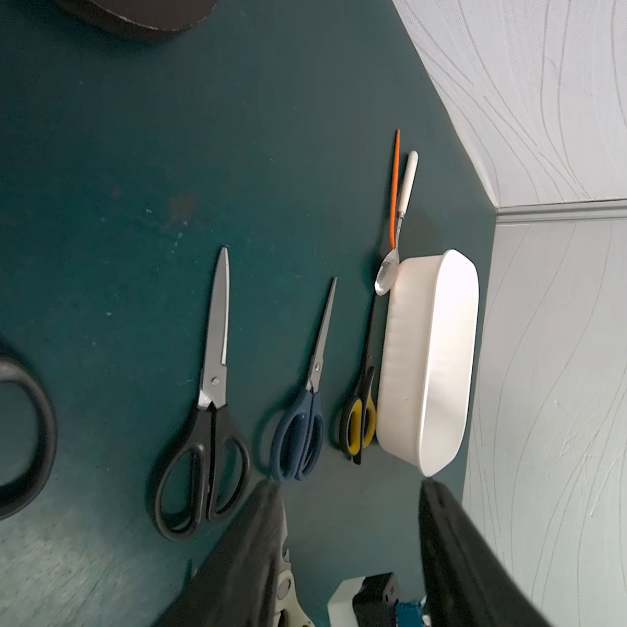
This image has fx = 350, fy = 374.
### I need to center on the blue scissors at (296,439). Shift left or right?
Left

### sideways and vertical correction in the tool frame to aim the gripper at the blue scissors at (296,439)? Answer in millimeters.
47 millimeters left and 136 millimeters down

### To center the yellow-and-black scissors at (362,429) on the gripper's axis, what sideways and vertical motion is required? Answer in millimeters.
9 millimeters right and 188 millimeters down

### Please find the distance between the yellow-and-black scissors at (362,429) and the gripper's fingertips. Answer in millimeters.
Approx. 283 millimeters

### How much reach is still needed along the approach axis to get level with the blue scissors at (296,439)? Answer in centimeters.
Approx. 14.9 centimeters

